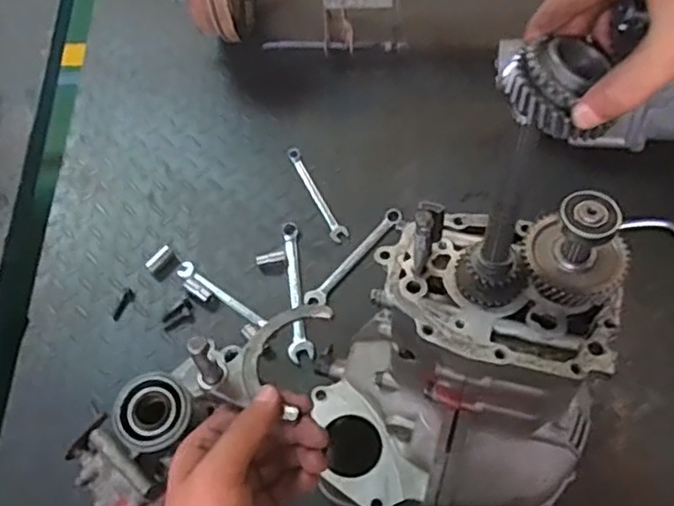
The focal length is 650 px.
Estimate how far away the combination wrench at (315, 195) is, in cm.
91.4
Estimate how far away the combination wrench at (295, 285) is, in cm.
84.3
